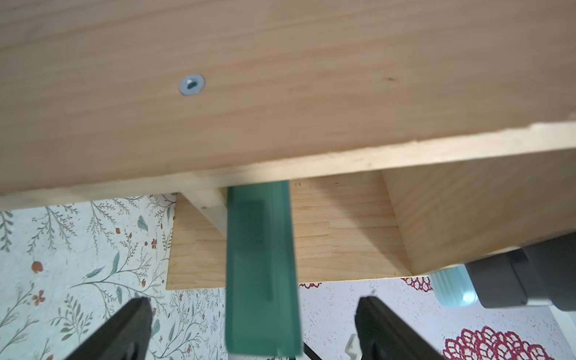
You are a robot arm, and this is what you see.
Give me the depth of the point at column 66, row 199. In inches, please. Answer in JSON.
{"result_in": 3.2}

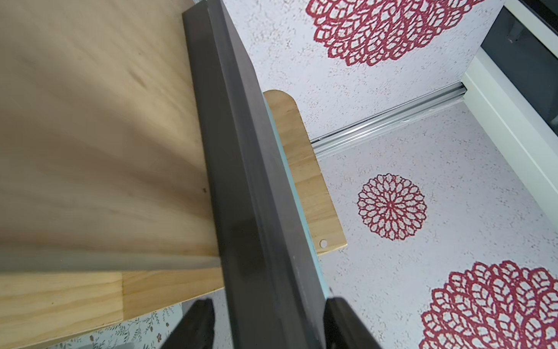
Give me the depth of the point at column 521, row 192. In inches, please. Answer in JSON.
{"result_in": 25.0}

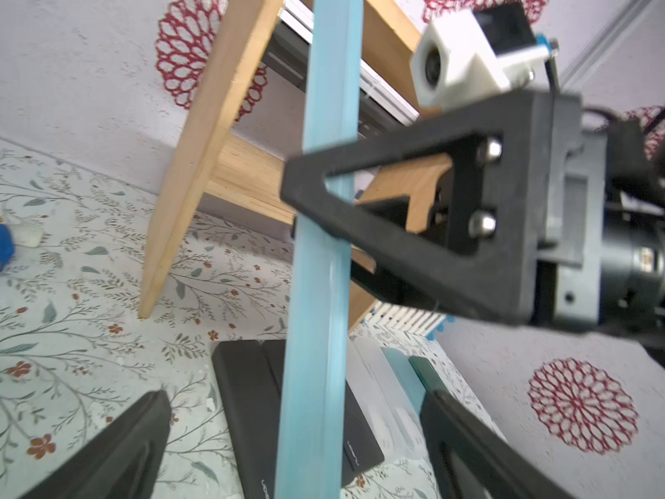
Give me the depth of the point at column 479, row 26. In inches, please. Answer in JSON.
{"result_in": 6.0}

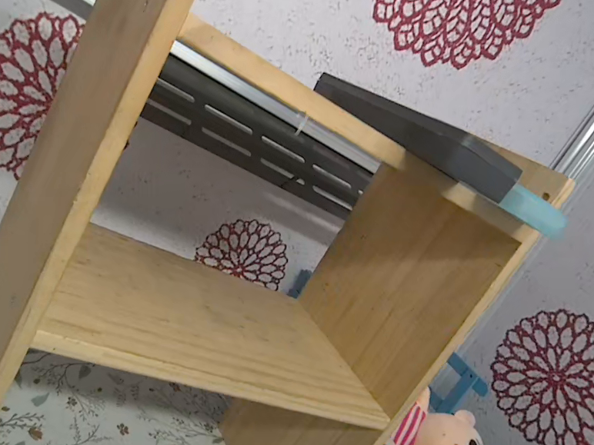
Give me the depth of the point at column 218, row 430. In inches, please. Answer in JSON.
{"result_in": 28.0}

